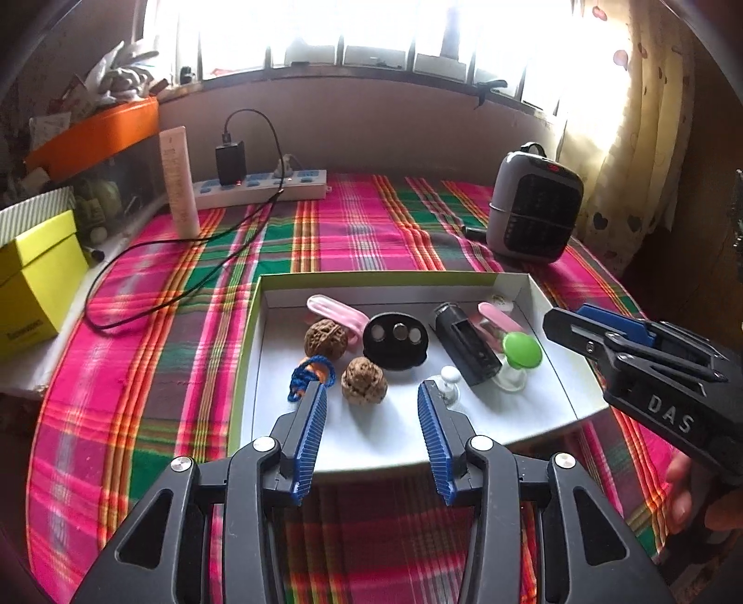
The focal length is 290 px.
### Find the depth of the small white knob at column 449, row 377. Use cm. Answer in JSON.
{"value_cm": 16.1}

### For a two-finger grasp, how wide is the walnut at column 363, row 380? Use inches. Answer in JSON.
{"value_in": 1.1}

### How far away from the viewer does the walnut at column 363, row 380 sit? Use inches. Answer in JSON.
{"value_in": 6.3}

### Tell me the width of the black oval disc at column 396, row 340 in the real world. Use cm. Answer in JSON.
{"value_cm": 4.7}

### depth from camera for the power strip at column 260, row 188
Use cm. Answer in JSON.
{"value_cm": 37.0}

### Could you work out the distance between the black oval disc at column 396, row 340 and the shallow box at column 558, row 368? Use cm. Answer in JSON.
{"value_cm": 14.4}

